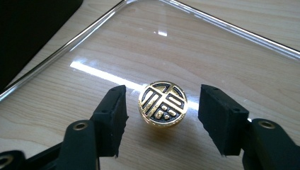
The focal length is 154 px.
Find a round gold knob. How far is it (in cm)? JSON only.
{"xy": [163, 103], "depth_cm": 11.2}
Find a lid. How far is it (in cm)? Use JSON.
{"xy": [226, 27], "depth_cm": 17.2}
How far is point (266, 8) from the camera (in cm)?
18.4
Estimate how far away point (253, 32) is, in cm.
16.6
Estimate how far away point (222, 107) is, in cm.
7.3
